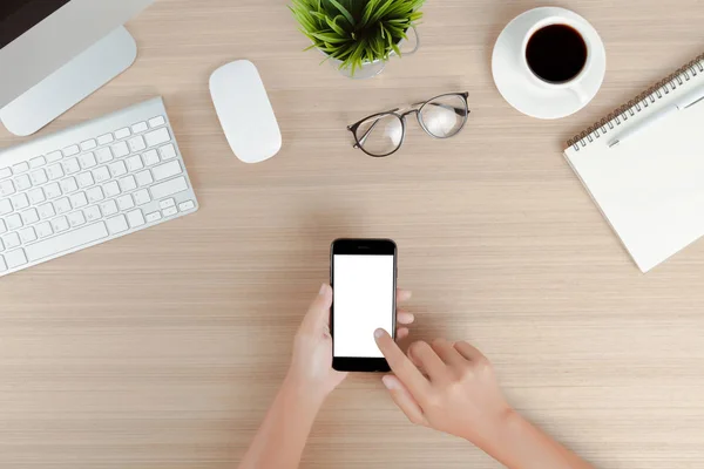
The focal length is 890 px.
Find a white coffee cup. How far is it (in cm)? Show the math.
Location: (583, 72)
Edges: (548, 17), (581, 101)
Span in the image = sqrt((581 - 548)**2 + (101 - 17)**2) = 90 px
True span ~ 9.6 cm
Distance = focal length * true span / span in the image = 890 * 9.6 / 90 = 94.9 cm
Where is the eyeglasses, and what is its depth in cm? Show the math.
Location: (394, 123)
Edges: (354, 140), (467, 107)
Span in the image = sqrt((467 - 354)**2 + (140 - 107)**2) = 118 px
True span ~ 13.1 cm
Distance = focal length * true span / span in the image = 890 * 13.1 / 118 = 98.8 cm
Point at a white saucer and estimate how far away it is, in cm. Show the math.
Location: (527, 83)
Edges: (494, 51), (598, 88)
Span in the image = sqrt((598 - 494)**2 + (88 - 51)**2) = 110 px
True span ~ 12.2 cm
Distance = focal length * true span / span in the image = 890 * 12.2 / 110 = 98.7 cm
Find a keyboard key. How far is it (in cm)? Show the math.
Location: (67, 242)
Edges: (27, 255), (106, 229)
Span in the image = sqrt((106 - 27)**2 + (255 - 229)**2) = 83 px
True span ~ 9.3 cm
Distance = focal length * true span / span in the image = 890 * 9.3 / 83 = 99.7 cm
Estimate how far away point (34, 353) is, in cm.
101.1
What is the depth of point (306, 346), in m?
0.971
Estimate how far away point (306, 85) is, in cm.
99.9
